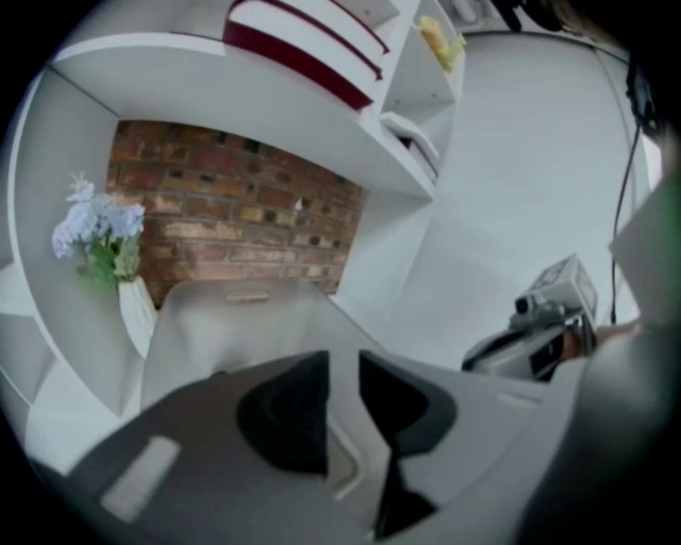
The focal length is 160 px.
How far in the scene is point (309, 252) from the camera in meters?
0.564

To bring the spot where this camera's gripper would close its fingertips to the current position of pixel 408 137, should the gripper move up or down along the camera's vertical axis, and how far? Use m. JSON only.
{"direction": "up", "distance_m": 0.305}

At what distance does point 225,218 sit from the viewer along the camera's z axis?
0.350 metres

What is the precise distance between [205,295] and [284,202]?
329 millimetres

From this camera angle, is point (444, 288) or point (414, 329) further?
point (414, 329)

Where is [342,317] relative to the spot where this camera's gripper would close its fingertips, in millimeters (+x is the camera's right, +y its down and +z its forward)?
(-9, 19, 151)

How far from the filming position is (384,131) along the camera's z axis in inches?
7.43

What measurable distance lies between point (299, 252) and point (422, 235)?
393mm

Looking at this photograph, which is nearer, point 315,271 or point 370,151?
point 370,151

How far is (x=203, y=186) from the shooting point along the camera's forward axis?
0.283 metres

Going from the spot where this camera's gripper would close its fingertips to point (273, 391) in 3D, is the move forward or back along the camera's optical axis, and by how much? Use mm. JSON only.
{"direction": "back", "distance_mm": 59}

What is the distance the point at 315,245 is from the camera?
56.7cm

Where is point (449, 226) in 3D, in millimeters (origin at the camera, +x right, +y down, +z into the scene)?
(270, -121, 352)

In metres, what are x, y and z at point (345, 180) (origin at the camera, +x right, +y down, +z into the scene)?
(0.009, -0.332, 0.519)

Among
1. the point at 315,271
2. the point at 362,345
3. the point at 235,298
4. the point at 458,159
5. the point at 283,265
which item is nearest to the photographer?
the point at 362,345

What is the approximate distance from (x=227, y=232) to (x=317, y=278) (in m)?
0.367

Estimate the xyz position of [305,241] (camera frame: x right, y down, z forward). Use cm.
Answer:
(-12.6, -11.3, 53.5)

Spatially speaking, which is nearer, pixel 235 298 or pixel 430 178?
pixel 235 298

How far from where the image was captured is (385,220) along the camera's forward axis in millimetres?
484

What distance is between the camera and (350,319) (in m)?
0.251

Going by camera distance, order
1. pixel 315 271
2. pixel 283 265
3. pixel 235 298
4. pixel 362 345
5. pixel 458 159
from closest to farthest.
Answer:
pixel 362 345 → pixel 235 298 → pixel 458 159 → pixel 283 265 → pixel 315 271

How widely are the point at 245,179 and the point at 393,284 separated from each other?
507 millimetres

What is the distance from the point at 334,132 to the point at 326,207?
0.329 metres

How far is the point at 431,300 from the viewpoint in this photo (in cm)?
39.9

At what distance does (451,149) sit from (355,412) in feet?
2.108

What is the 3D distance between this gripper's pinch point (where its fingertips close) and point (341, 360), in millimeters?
181

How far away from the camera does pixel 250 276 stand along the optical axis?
462 millimetres
